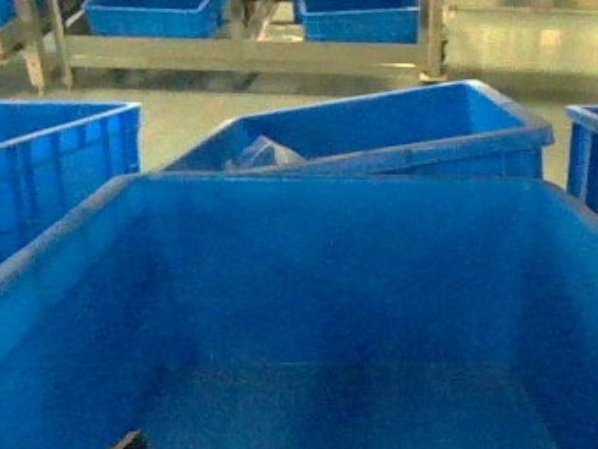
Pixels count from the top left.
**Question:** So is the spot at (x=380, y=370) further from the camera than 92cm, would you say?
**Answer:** no

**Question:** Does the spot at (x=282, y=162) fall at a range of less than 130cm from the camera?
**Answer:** yes

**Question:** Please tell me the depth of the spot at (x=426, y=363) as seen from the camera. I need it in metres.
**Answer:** 0.578m

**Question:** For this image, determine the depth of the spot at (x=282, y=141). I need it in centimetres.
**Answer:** 105.0cm

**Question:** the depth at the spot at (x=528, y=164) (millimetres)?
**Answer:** 575mm

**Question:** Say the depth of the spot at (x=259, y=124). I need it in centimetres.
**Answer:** 105.7cm

